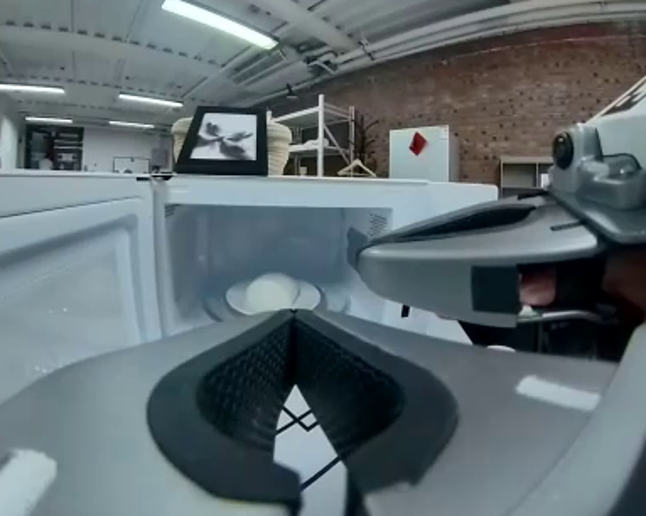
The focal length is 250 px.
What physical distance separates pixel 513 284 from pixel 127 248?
0.29 metres

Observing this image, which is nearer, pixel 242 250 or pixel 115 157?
pixel 242 250

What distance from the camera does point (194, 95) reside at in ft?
12.04

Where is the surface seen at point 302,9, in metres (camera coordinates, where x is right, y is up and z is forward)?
(-0.145, 2.423, 1.755)

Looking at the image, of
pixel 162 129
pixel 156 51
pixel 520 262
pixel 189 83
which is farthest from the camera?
pixel 162 129

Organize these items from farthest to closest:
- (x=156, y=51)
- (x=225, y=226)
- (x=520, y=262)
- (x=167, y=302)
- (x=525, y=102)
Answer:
(x=156, y=51), (x=525, y=102), (x=225, y=226), (x=167, y=302), (x=520, y=262)

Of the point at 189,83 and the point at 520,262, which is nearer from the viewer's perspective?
the point at 520,262

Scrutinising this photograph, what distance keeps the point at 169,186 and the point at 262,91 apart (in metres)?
4.29

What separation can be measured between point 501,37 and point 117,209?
3.08 metres

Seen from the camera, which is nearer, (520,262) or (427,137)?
(520,262)

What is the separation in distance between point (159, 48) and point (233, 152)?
12.260 feet

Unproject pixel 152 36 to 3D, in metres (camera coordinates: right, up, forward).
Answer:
(-2.046, 2.547, 1.889)

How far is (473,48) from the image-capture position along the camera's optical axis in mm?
1792

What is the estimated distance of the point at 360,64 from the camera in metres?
2.39

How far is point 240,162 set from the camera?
27.5 centimetres

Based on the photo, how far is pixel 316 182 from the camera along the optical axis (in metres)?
0.28

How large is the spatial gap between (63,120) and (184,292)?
5486 millimetres

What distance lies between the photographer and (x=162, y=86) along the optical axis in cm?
329.0

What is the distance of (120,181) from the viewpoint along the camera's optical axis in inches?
6.73

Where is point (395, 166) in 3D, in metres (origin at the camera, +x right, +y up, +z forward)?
(0.652, 0.781, 2.115)

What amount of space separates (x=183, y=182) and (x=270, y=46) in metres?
2.70

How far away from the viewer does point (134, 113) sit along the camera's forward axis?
341.1 cm

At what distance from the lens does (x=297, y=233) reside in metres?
0.55
